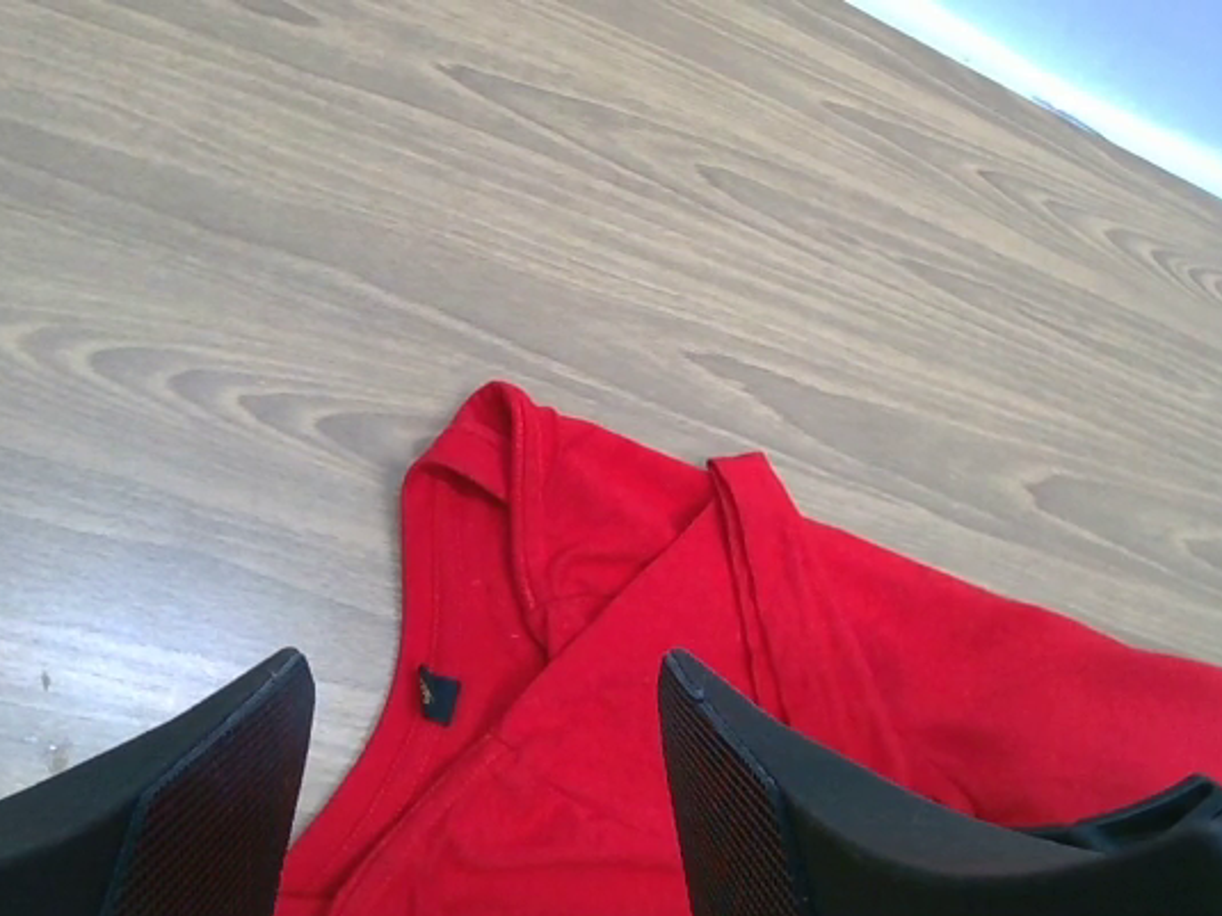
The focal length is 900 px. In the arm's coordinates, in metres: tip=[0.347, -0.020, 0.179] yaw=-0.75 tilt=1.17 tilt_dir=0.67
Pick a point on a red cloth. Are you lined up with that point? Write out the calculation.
Red cloth: pixel (489, 869)
Where the gripper would land if lowered vertically: (332, 737)
Gap right in the image ≈ 0.053 m
Gap up in the image ≈ -0.042 m
Image right, in the arm's axes = (cos(yaw), sin(yaw)) = (cos(-0.75), sin(-0.75)) = (0.732, -0.682)
Image up, in the arm's axes = (-sin(yaw), cos(yaw)) = (0.682, 0.732)
Move = gap right · image right + gap up · image up = 0.053 · (0.732, -0.682) + (-0.042) · (0.682, 0.732) = (0.010, -0.067) m
New position = tip + move = (0.347, -0.020) + (0.010, -0.067) = (0.357, -0.087) m
Length of the move = √(0.010² + (-0.067)²) = 0.068 m
Lined up (within 0.02 m)? 0.068 ≥ 0.02, so no
